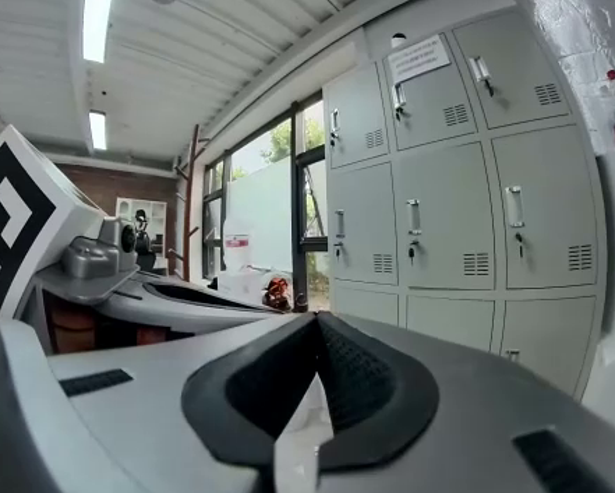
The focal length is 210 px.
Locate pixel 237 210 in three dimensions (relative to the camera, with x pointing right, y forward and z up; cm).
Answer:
(-101.3, 294.7, 50.5)

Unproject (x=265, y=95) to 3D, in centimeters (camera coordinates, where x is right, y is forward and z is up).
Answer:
(-47.7, 190.0, 160.5)

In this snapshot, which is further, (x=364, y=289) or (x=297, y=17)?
(x=297, y=17)

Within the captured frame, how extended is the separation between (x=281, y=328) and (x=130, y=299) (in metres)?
0.075

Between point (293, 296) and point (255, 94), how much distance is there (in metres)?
2.179

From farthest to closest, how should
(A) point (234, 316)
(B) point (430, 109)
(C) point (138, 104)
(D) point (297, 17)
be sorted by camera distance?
(C) point (138, 104)
(D) point (297, 17)
(B) point (430, 109)
(A) point (234, 316)

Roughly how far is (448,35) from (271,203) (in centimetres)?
218.8

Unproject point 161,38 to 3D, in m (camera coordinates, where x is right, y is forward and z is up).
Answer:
(-1.374, 1.115, 1.777)

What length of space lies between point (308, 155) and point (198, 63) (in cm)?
153.9

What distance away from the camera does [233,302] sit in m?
0.144

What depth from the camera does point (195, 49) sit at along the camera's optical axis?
1.344 meters

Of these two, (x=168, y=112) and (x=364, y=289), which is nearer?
(x=364, y=289)

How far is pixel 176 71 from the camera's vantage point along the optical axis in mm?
1581

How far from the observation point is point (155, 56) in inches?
51.33

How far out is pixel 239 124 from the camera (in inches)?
94.00

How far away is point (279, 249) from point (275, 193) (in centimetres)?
63.3

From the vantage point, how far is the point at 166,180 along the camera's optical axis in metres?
3.898

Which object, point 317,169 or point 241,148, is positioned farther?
point 241,148

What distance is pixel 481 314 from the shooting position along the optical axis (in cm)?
48.4

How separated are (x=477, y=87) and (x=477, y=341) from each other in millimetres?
758

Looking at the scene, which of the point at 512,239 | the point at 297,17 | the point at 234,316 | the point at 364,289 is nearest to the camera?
the point at 234,316

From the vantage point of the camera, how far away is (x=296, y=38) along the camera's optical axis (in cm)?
136.0

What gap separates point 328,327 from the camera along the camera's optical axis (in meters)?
0.098
